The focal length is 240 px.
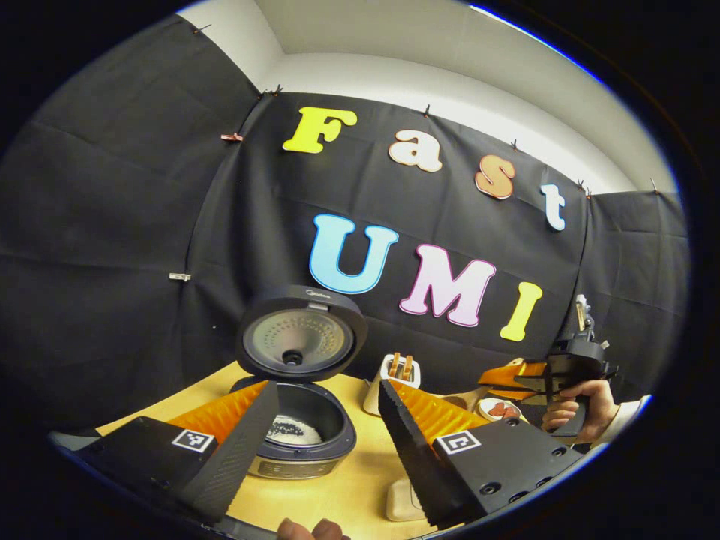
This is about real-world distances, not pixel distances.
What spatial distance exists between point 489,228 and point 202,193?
1.253 meters

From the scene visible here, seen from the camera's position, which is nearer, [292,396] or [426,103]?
[292,396]

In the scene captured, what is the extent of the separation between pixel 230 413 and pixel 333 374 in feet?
1.418

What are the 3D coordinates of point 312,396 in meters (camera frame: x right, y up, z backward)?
(-0.095, -0.305, -0.443)

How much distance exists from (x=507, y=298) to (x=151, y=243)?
146.1 cm

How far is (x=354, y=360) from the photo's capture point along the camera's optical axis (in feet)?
3.056

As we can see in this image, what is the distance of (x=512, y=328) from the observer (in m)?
0.926

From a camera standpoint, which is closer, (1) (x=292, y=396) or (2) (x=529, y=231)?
(1) (x=292, y=396)

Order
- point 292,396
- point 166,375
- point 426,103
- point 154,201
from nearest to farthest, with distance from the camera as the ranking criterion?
point 292,396 < point 154,201 < point 166,375 < point 426,103

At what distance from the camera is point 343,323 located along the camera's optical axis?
409mm

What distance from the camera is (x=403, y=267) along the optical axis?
946mm

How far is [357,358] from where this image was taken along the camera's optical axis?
93.3 cm

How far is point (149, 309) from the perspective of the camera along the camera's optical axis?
0.658m

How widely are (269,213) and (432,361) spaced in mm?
989

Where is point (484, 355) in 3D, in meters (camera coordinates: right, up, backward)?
(0.575, -0.431, -0.930)

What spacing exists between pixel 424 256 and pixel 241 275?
0.763m

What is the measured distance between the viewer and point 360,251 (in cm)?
95.0

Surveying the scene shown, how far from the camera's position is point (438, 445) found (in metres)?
0.064

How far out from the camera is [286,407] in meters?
0.437

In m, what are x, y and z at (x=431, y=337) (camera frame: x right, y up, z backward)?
(0.300, -0.311, -0.939)

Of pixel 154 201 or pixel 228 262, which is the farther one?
pixel 228 262

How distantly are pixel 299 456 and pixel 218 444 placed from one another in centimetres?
28.5

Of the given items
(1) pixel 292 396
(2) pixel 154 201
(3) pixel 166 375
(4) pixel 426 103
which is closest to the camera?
(1) pixel 292 396
